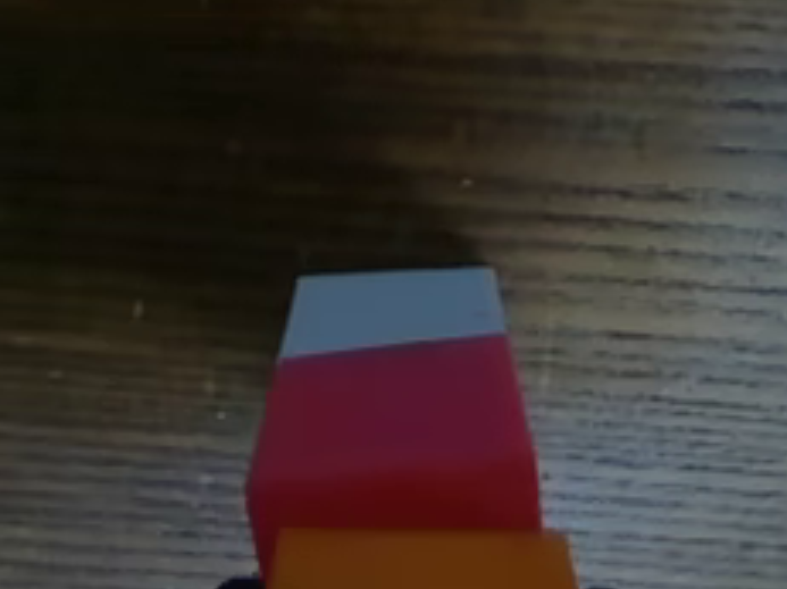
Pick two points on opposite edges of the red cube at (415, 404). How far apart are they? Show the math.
Actual size ≈ 2.7 cm
Edges: (262, 430), (521, 387)
Size in the image = sqrt((521 - 262)^2 + (430 - 387)^2) = 263 px
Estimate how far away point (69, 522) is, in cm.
15.5
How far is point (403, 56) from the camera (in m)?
0.137
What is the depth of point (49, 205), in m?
0.142
